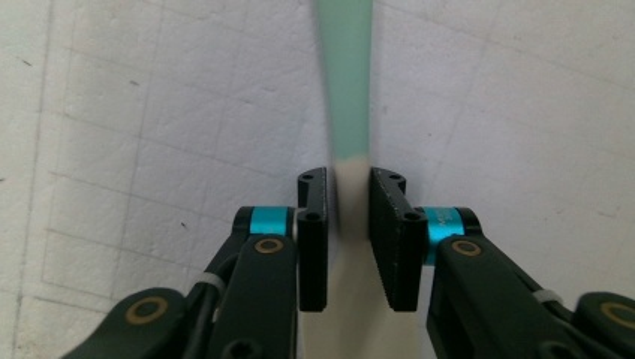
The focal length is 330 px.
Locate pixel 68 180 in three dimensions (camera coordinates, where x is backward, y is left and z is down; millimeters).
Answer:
(-105, 81, 0)

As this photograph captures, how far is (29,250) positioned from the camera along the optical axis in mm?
110

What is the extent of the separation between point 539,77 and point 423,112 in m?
0.04

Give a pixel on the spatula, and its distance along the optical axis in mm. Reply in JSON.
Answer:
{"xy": [345, 83], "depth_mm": 99}

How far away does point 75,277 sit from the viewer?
0.369 feet

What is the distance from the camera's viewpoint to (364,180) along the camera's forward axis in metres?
0.09

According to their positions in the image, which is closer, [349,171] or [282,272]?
[282,272]

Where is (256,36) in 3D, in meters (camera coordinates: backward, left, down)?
(-0.097, 0.018, -0.043)

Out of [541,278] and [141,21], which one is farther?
[541,278]

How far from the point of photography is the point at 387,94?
101 mm

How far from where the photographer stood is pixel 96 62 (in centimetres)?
9.7

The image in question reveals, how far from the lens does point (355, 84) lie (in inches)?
3.90

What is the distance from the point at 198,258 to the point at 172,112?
0.05 metres

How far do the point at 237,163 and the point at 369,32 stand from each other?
0.06 meters

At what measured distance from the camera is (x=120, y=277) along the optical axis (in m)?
0.11

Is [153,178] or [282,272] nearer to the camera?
[282,272]

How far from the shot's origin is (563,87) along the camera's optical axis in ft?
0.33

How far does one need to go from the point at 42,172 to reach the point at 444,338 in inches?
4.95
